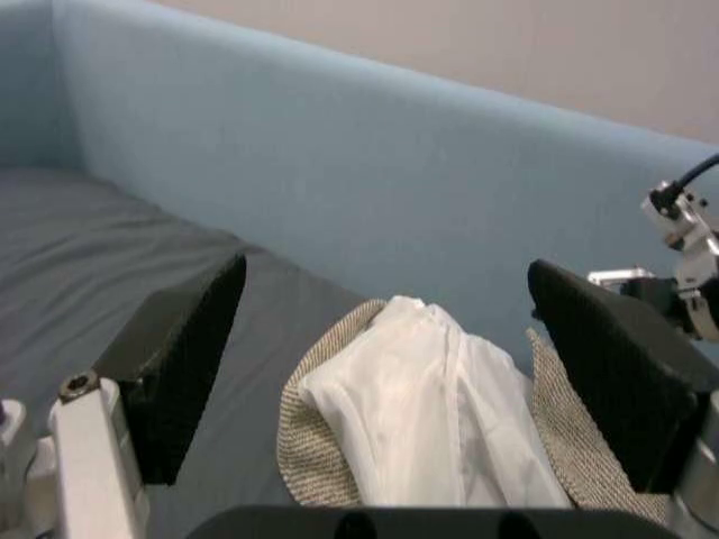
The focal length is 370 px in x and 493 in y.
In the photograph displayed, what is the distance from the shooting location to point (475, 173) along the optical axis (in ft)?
2.32

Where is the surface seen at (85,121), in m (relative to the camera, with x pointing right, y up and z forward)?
(-0.720, 0.299, 0.973)

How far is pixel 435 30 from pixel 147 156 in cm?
74.2

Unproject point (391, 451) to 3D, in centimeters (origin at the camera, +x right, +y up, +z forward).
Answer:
(3.5, -13.1, 35.4)

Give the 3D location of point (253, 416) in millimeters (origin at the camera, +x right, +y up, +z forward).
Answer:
(-120, -128, 431)

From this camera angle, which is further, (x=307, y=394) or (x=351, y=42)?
(x=351, y=42)

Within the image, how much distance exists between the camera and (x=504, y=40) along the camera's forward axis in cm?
76.8

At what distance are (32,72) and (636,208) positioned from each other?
1.34m

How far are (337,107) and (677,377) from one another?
2.451 feet

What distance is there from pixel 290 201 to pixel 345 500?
56.6cm

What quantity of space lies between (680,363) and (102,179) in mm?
1184

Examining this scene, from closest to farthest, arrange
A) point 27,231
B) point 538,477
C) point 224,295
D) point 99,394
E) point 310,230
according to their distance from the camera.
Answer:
1. point 99,394
2. point 224,295
3. point 538,477
4. point 27,231
5. point 310,230

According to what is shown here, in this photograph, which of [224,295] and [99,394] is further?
[224,295]

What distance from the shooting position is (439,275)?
29.98 inches

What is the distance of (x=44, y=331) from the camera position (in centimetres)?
43.0

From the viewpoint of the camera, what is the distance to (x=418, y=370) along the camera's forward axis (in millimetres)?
393

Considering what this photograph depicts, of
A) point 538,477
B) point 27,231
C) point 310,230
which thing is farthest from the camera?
point 310,230

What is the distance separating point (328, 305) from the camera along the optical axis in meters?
0.69

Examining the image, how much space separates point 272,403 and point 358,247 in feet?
1.32

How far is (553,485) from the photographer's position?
0.32 meters

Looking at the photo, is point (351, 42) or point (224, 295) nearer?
point (224, 295)

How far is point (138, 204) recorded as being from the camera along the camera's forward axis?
2.830ft

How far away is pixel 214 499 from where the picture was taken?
35.5 cm
